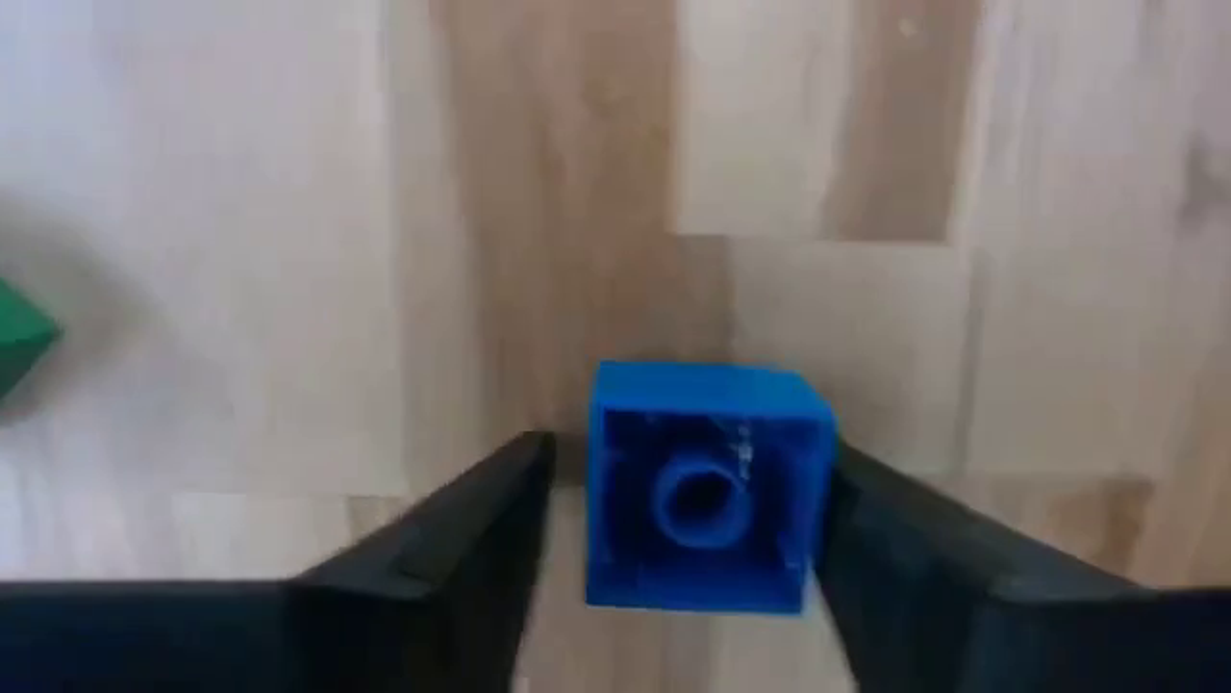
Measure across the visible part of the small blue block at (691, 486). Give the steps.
Actual size ≈ 3.1 cm
Edges: (590, 482), (824, 493)
Size in the image = sqrt((824 - 590)^2 + (493 - 482)^2) = 234 px
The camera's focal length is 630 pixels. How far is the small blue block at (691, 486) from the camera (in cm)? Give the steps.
Depth = focal length * actual size / size in the image = 630 * 3.1 / 234 = 8.3 cm
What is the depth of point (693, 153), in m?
0.090
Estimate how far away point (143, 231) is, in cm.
9.4
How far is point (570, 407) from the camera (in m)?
0.102
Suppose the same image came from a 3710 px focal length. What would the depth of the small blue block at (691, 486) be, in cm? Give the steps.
Depth = focal length * actual size / size in the image = 3710 * 3.1 / 234 = 49.1 cm
